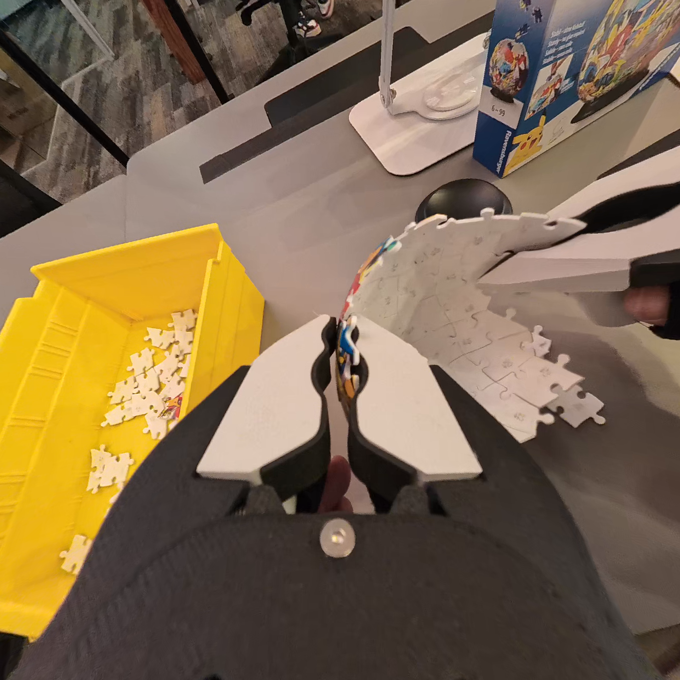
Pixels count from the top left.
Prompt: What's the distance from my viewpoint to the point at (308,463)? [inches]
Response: About 2.7 inches.

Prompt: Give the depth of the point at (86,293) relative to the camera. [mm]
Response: About 310 millimetres.

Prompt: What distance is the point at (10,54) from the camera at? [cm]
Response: About 103.6 centimetres.

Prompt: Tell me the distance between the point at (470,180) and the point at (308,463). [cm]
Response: About 32.4 centimetres.

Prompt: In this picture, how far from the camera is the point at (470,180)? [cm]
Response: About 28.9 centimetres.

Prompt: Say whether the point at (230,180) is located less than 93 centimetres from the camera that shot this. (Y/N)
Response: Y.

